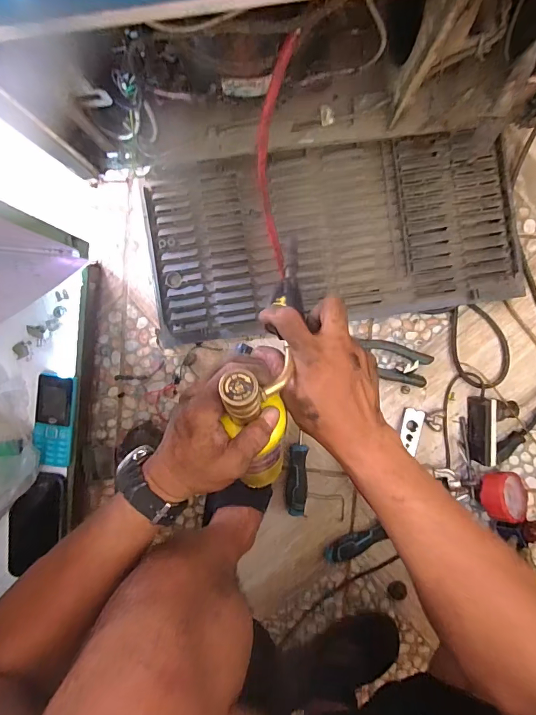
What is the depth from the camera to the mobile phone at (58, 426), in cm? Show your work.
Edges: (56, 374), (48, 467)
True span parallel to the image plane: about 12.5 cm
Apparent span = sqrt((56 - 48)^2 + (467 - 374)^2) = 93 px
Focal length: about 400 px
Depth = focal length * true span / apparent span = 400 * 12.5 / 93 = 53.8 cm
